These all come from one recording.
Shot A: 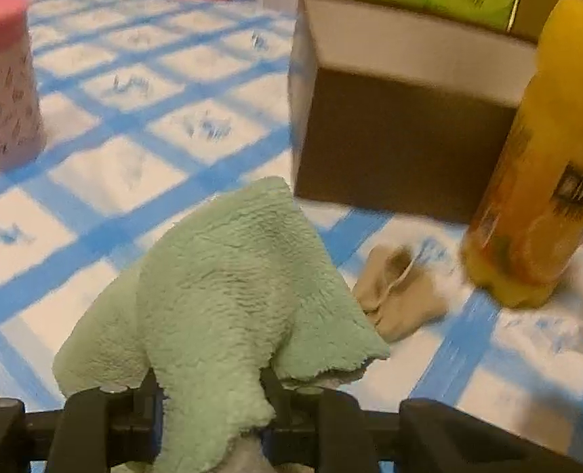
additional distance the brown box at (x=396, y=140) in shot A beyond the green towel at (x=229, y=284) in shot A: 0.220 metres.
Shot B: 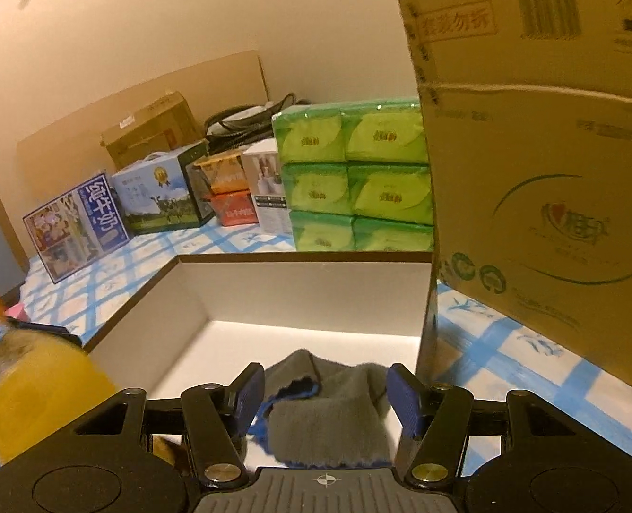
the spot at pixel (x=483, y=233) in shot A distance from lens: 0.356 metres.
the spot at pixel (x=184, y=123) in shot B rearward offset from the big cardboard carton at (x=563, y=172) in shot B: 1.184 metres.
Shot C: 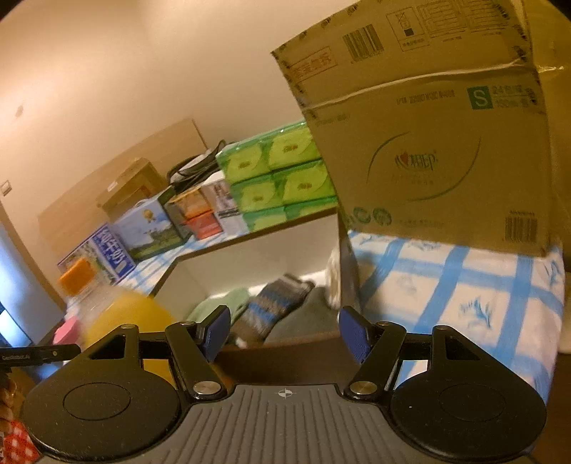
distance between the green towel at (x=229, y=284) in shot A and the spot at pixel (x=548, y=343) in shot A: 0.291 metres.
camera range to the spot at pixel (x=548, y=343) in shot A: 0.335 metres.
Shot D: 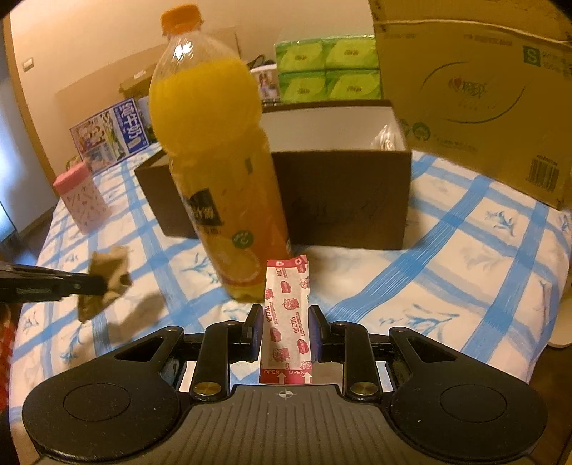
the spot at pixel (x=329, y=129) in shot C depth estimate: 0.421 metres.
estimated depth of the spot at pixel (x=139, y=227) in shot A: 0.348 metres.
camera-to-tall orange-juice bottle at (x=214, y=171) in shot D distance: 0.181 metres.
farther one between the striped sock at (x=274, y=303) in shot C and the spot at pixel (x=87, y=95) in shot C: The spot at pixel (x=87, y=95) in shot C.
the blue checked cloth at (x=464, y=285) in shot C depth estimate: 0.312 metres.
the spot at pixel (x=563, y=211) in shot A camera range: 0.301 metres.
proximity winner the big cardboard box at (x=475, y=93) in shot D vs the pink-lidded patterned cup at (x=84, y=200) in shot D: The big cardboard box.
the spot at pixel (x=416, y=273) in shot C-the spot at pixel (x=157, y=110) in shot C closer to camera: The spot at pixel (x=416, y=273) in shot C.
